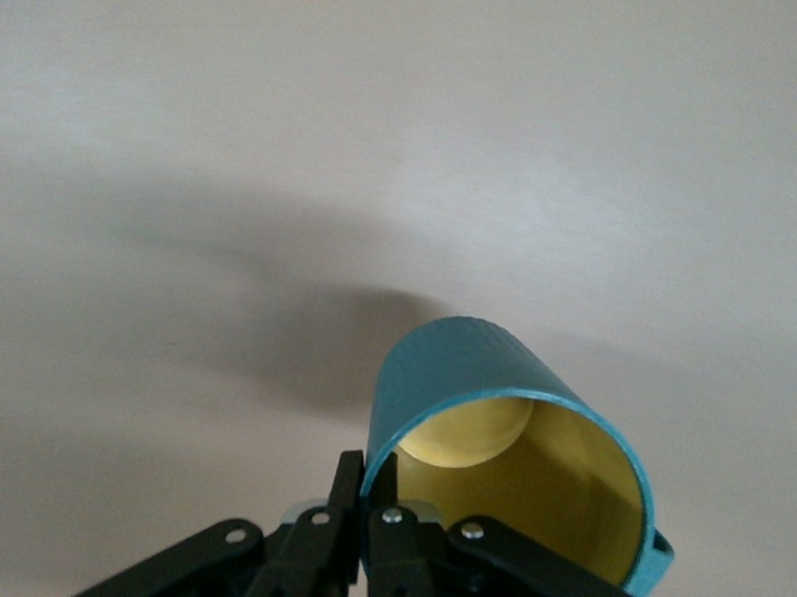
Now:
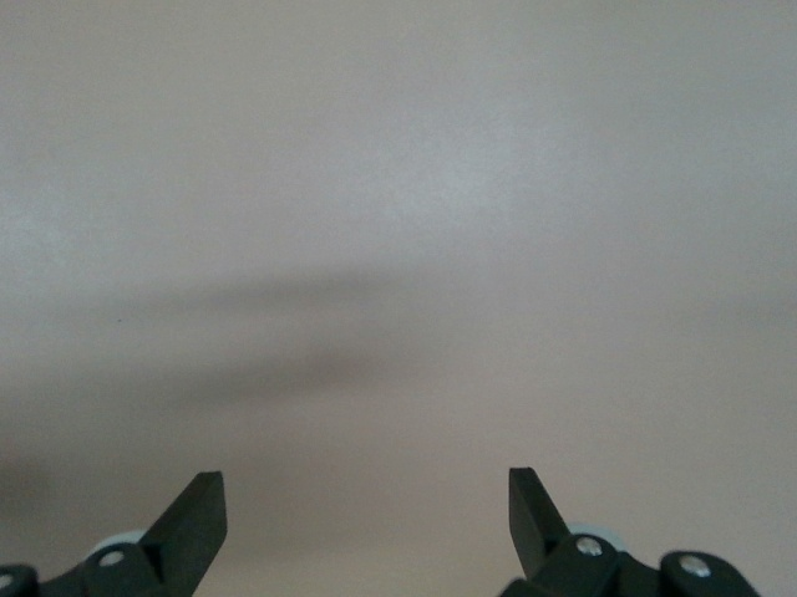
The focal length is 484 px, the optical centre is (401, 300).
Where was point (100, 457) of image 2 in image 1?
[48, 543]
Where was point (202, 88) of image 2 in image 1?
[457, 17]
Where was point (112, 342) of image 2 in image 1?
[136, 379]
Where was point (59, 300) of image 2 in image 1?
[73, 281]
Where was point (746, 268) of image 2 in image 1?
out of view
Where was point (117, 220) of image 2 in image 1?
[221, 187]
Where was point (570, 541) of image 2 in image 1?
on the gripper
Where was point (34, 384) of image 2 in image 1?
out of view
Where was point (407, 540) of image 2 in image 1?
out of view
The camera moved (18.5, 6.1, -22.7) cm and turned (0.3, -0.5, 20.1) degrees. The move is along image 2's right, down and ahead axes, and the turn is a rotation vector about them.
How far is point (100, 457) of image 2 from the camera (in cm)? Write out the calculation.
Match in image 1: (48, 543)
Lens distortion: small
Without the rotation = (48, 543) rotated by (-0.3, 0.5, -20.1) degrees = (158, 650)
Disparity in y = 650 - 457 = 193 px
Pixels from centre = 650 - 300 = 350 px
Depth = (focal length * move down - pixels from centre * move ahead) / disparity = (484 * 6.1 - 350 * (-22.7)) / 193 = (2952.4 - (-7945)) / 193 = 10897.4 / 193 = 56.5 cm
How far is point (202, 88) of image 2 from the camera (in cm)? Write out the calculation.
Match in image 1: (457, 17)
Lens distortion: small
Without the rotation = (457, 17) rotated by (-0.3, 0.5, -20.1) degrees = (361, 18)
Disparity in x = 361 - 202 = 159 px
Pixels from centre = 361 - 401 = -40 px
Depth = (focal length * move right - pixels from centre * move ahead) / disparity = (484 * 18.5 - (-40) * (-22.7)) / 159 = (8954 - 908) / 159 = 8046 / 159 = 50.6 cm
